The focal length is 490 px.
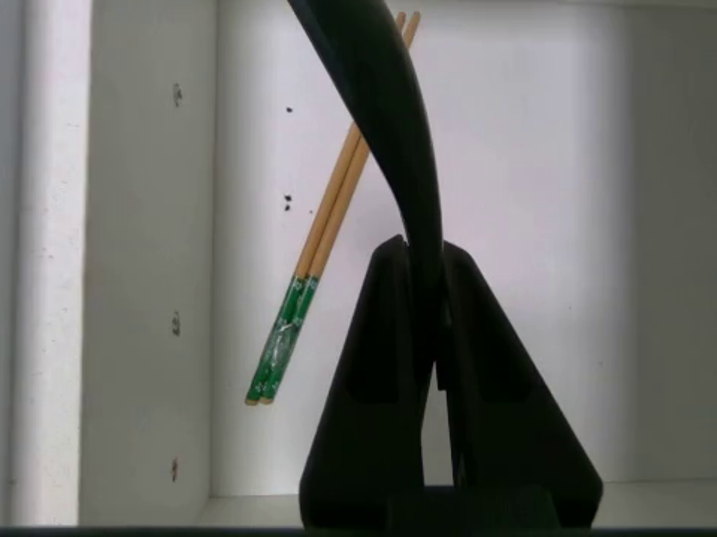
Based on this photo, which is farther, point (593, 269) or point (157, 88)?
point (593, 269)

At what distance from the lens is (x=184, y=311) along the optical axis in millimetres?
228

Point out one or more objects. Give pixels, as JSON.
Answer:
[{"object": "spoon", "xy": [383, 105]}]

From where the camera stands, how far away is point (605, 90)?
262 mm

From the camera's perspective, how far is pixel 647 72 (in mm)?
261

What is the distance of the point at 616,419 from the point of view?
26.0cm

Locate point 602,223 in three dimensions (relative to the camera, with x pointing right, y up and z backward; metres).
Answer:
(0.136, 0.025, -0.263)

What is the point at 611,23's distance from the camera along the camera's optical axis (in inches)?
10.28

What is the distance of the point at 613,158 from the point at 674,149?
3.5cm

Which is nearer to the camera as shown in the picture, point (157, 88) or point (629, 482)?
point (157, 88)

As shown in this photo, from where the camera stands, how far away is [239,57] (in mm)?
282

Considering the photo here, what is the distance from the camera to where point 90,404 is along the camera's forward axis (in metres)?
0.143

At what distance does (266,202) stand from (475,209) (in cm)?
11.8

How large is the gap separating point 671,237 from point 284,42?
246 millimetres

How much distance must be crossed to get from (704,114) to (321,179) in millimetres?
218

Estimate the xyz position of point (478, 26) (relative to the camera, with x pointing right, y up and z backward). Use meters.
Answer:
(0.067, 0.135, -0.265)

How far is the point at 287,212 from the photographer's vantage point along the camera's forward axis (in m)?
0.280

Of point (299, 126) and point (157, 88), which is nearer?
point (157, 88)
